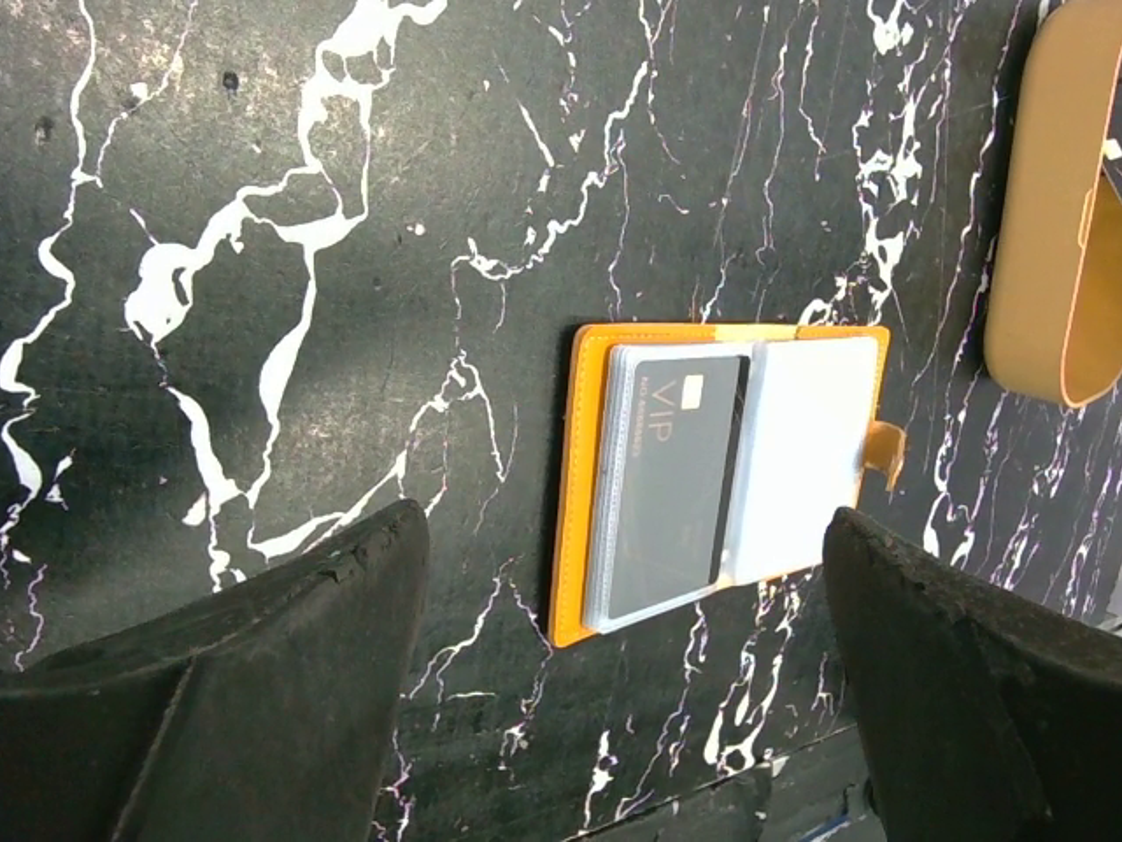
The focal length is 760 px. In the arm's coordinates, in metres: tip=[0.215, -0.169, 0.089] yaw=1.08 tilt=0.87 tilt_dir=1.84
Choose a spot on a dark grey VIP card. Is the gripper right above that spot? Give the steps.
Dark grey VIP card: at (688, 390)
Going straight down, the gripper lands at: (443, 426)
Offset right in the picture ~ 0.078 m
Offset up in the picture ~ -0.001 m
Picture right, in the arm's axes = (cos(yaw), sin(yaw)) = (cos(1.08), sin(1.08)) = (0.471, 0.882)
Picture up, in the arm's axes = (-sin(yaw), cos(yaw)) = (-0.882, 0.471)
Move = offset right * picture right + offset up * picture up = 0.078 * (0.471, 0.882) + (-0.001) * (-0.882, 0.471) = (0.038, 0.068) m
New position = tip + move = (0.215, -0.169) + (0.038, 0.068) = (0.253, -0.101) m
Distance to move = sqrt(0.038**2 + 0.068**2) = 0.078 m
Lined up (within 0.02 m)? 0.078 >= 0.02, so no
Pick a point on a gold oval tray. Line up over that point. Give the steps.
Gold oval tray: at (1079, 244)
Going straight down, the gripper lands at: (443, 426)
Offset right in the picture ~ 0.284 m
Offset up in the picture ~ 0.036 m
Picture right, in the arm's axes = (cos(yaw), sin(yaw)) = (cos(1.08), sin(1.08)) = (0.471, 0.882)
Picture up, in the arm's axes = (-sin(yaw), cos(yaw)) = (-0.882, 0.471)
Move = offset right * picture right + offset up * picture up = 0.284 * (0.471, 0.882) + 0.036 * (-0.882, 0.471) = (0.102, 0.267) m
New position = tip + move = (0.215, -0.169) + (0.102, 0.267) = (0.317, 0.098) m
Distance to move = sqrt(0.102**2 + 0.267**2) = 0.286 m
Lined up to begin with (within 0.02 m)? 0.286 >= 0.02, so no
